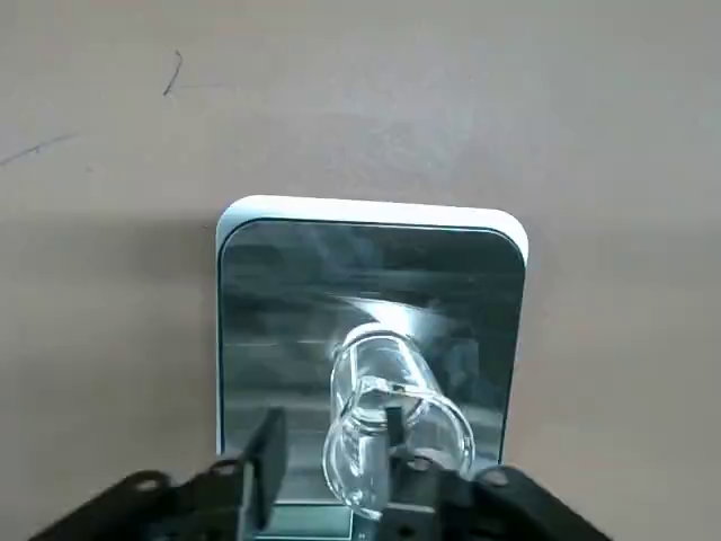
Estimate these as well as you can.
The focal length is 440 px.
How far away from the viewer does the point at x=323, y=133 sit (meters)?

0.203 meters.

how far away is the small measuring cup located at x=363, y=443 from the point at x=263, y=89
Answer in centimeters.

15.7 centimeters.

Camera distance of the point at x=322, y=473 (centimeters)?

21.9 centimeters.

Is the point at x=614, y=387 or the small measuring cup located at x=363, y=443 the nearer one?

The small measuring cup located at x=363, y=443.

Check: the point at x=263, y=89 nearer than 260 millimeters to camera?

Yes.

